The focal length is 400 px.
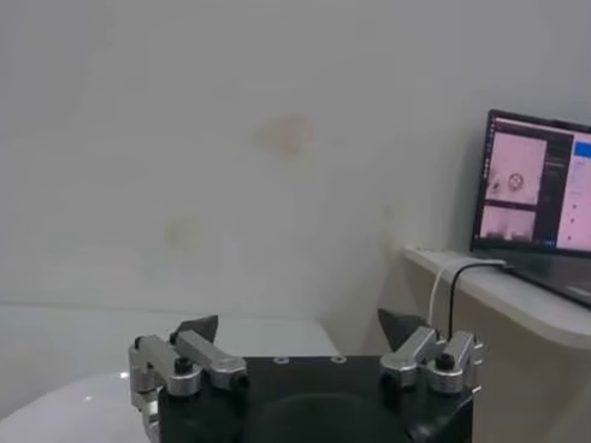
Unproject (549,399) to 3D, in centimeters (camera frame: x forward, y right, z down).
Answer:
(84.8, 54.1, 37.8)

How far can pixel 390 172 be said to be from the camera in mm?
723

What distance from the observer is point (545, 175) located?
0.75 m

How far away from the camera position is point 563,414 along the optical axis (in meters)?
0.86

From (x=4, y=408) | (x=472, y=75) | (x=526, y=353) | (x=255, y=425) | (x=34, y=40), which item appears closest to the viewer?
(x=255, y=425)

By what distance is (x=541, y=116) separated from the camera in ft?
2.53

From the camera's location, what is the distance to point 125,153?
61.9 centimetres

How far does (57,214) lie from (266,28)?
445 millimetres

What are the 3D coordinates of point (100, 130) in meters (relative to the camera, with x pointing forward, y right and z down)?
(0.607, -0.304, -0.141)

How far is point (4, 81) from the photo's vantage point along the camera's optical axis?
57.2 cm

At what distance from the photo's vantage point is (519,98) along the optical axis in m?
0.76

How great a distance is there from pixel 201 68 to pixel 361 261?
0.43 metres

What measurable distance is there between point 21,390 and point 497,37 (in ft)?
2.94

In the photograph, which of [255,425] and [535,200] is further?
[535,200]

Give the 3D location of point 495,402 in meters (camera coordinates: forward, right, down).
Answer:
(0.835, 0.420, 0.381)

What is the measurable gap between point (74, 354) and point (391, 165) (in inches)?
22.81

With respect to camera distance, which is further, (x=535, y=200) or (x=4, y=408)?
(x=535, y=200)

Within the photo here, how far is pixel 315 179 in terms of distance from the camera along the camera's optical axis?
694 mm

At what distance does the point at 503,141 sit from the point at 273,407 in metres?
0.73

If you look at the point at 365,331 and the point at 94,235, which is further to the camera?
the point at 365,331

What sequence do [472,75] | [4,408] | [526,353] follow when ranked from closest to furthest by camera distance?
[4,408]
[472,75]
[526,353]

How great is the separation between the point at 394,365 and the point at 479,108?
710 mm

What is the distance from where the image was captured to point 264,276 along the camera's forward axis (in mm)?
702
